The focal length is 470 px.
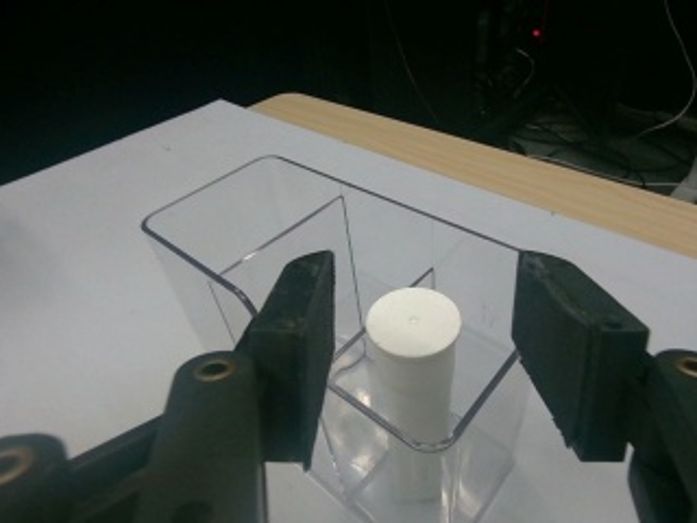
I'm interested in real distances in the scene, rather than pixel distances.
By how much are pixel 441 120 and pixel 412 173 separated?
3.912 feet

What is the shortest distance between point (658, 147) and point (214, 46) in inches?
57.68

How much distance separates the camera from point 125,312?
0.285 metres

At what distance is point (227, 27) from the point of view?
119.0 centimetres

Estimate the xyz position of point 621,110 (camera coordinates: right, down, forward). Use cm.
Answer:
(94.2, -52.2, 156.0)

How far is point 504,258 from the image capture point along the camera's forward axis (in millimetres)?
129

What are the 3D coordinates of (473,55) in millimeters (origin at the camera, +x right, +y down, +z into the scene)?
(367, -603, 1359)

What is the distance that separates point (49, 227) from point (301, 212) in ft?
0.882

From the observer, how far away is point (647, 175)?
144.7cm

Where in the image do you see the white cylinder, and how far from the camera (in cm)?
(414, 360), 10.5 cm

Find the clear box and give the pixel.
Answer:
(249, 205)

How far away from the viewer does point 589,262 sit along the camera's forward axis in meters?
0.265

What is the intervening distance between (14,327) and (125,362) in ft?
0.281

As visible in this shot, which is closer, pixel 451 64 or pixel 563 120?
pixel 451 64

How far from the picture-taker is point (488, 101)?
1.640 meters

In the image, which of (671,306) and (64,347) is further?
(64,347)

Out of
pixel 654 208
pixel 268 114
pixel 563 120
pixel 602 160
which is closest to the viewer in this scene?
pixel 654 208

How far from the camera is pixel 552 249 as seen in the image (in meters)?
0.278

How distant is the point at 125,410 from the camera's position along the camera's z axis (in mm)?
231
